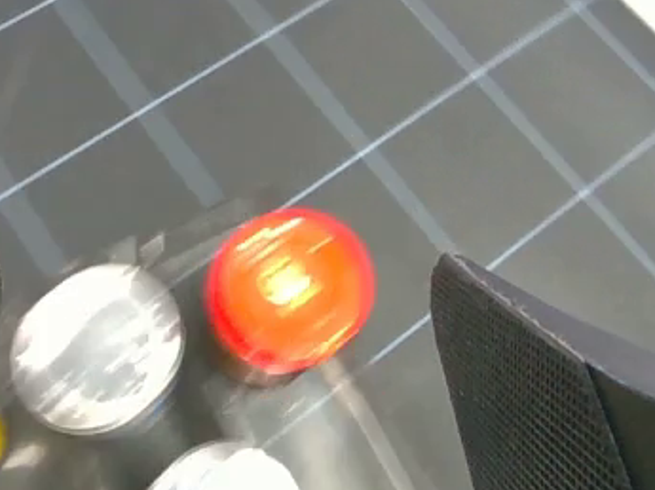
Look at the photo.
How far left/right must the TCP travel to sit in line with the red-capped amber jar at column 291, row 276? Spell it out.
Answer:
three centimetres to the right
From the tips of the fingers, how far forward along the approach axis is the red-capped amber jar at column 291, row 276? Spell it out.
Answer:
nine centimetres
